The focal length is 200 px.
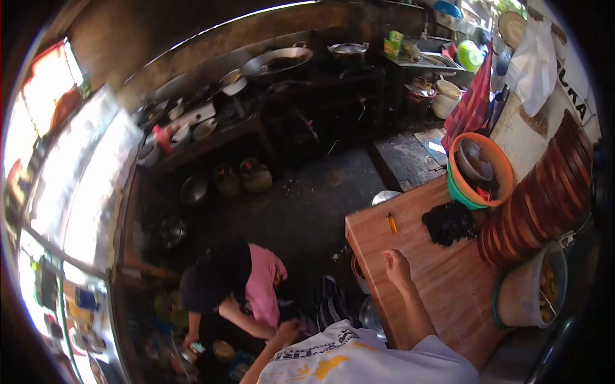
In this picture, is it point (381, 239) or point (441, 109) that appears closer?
point (381, 239)

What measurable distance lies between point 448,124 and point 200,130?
1.614 m

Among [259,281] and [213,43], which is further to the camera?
[213,43]

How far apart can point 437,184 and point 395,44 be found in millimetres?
1555

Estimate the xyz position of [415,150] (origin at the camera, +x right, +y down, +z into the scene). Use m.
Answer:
(1.144, -0.384, 1.812)

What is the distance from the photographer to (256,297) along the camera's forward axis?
0.704m

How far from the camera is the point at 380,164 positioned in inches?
71.30

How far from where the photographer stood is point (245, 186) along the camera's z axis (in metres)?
1.729

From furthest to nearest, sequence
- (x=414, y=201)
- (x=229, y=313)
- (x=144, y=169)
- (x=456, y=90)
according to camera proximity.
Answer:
(x=456, y=90)
(x=144, y=169)
(x=414, y=201)
(x=229, y=313)

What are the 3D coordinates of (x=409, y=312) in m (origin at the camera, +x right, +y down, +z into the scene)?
(0.257, 0.311, 0.365)

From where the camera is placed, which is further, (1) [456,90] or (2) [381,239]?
(1) [456,90]

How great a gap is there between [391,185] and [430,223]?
1.071 m

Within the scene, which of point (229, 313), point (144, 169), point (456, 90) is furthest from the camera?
point (456, 90)

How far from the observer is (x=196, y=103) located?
134.1cm

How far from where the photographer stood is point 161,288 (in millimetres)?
1084

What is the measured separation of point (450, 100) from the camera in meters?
1.560

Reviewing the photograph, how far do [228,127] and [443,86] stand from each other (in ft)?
7.591

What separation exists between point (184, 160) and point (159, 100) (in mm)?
713

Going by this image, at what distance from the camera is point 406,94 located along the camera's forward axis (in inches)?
68.49

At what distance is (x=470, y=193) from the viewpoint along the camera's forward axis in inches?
19.94

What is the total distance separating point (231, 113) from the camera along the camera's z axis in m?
1.227

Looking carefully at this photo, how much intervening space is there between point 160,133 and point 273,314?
55.49 inches

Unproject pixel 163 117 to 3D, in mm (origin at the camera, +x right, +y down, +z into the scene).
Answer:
(-1202, -591, 1275)
